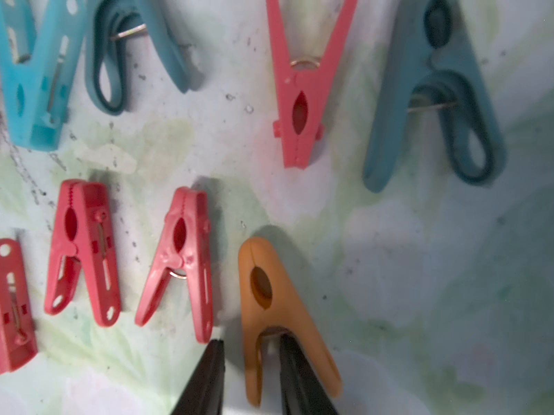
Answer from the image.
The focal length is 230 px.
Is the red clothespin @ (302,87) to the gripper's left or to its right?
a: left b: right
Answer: b
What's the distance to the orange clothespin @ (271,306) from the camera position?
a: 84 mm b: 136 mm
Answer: a
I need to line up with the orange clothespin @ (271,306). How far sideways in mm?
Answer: 9 mm to the right
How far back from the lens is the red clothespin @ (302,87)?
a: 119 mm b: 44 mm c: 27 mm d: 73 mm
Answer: d
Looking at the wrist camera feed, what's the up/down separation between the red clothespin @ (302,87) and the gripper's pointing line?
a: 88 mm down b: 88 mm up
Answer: b
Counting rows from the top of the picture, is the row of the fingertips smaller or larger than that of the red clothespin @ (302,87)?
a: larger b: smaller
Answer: a
